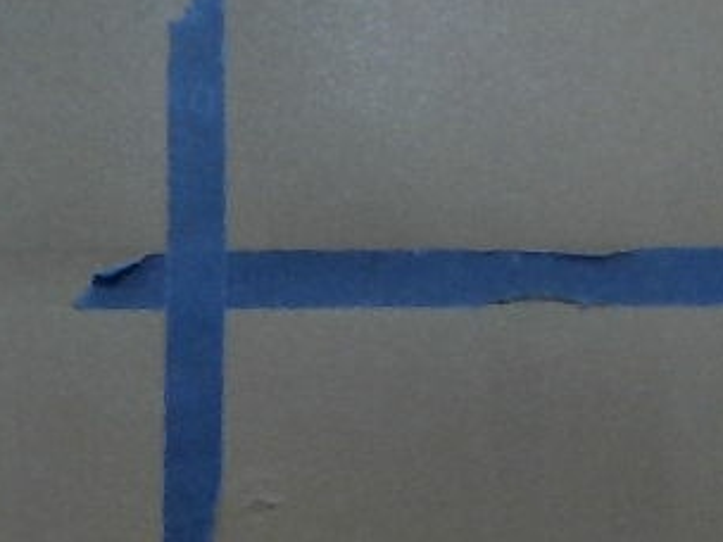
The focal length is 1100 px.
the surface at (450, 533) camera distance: 18.2 centimeters
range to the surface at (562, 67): 19.8 centimeters
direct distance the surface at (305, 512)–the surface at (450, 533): 2.4 centimeters
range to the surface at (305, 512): 18.0 centimeters
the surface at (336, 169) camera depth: 19.1 centimeters
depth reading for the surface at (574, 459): 18.6 centimeters
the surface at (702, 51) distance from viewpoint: 20.0 centimeters
